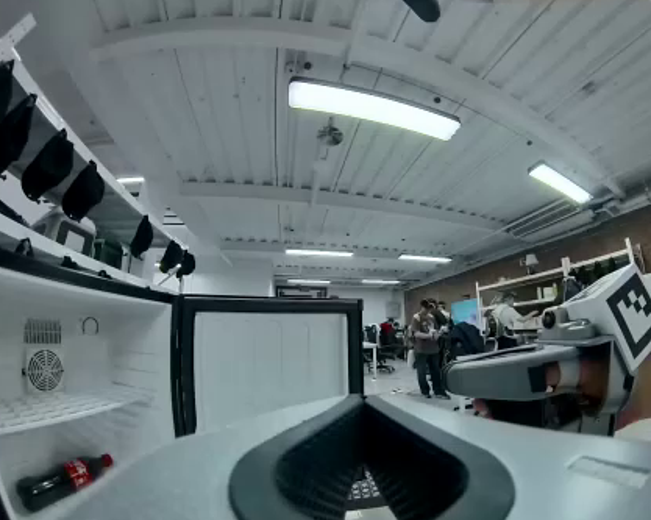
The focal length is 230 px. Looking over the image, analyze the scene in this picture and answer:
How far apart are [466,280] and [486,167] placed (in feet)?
7.929

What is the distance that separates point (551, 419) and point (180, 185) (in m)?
3.657

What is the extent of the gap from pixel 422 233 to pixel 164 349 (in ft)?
13.938

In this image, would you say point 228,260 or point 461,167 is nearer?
point 461,167

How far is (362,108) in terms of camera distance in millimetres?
1444

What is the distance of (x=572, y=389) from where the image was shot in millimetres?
102

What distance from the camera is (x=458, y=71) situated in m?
1.323

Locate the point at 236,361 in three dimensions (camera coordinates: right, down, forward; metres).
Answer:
(-0.201, 0.219, 0.485)

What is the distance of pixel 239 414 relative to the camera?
449mm

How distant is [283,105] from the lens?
73.22 inches

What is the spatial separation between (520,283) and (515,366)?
15.304 feet

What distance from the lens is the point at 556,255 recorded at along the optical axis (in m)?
2.944

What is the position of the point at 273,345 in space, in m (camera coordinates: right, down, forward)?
(-0.118, 0.189, 0.506)

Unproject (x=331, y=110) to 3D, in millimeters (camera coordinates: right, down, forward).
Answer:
(18, -1015, 1479)

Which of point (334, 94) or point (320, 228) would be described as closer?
point (334, 94)

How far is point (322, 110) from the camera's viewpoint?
1.480 m

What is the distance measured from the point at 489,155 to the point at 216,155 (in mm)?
3001

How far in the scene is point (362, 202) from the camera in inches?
127.21

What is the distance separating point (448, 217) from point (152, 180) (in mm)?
4003

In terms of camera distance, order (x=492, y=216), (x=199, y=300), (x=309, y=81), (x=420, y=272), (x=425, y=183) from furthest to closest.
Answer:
(x=420, y=272) → (x=492, y=216) → (x=425, y=183) → (x=309, y=81) → (x=199, y=300)

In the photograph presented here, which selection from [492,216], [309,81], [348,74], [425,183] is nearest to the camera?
[309,81]

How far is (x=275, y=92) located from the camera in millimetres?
1730

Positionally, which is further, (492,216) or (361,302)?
(492,216)
